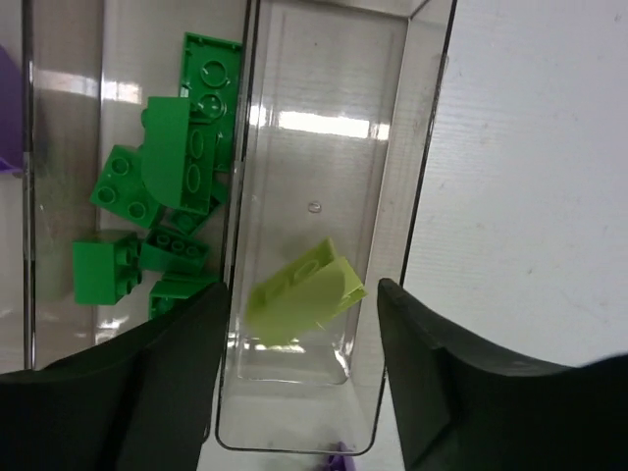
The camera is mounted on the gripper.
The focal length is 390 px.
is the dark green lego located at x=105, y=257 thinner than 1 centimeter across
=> no
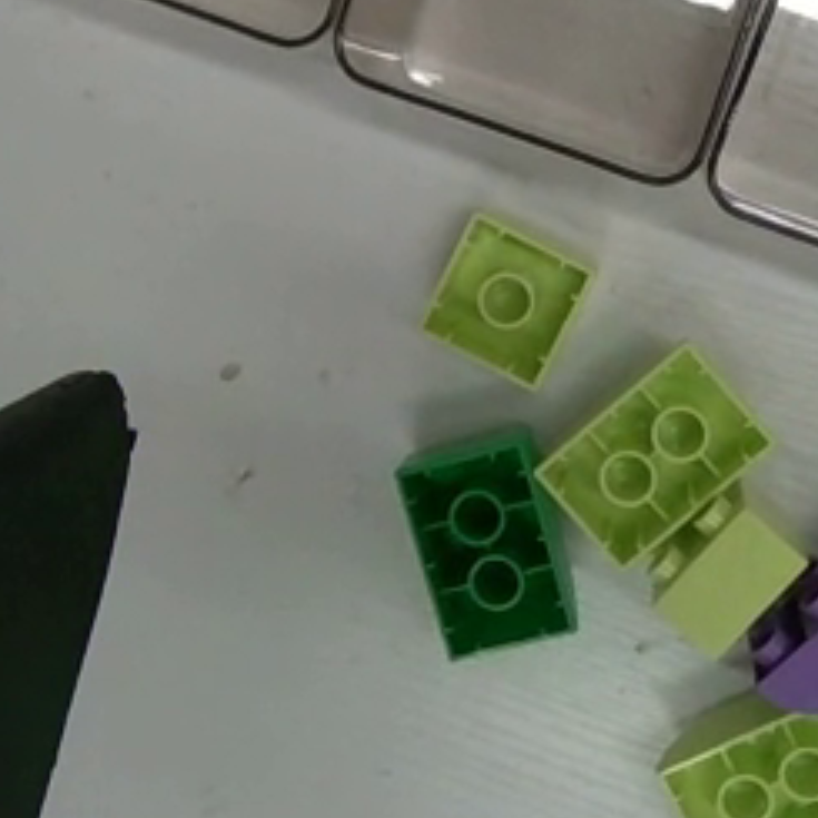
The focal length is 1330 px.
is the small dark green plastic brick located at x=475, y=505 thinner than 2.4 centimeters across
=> no
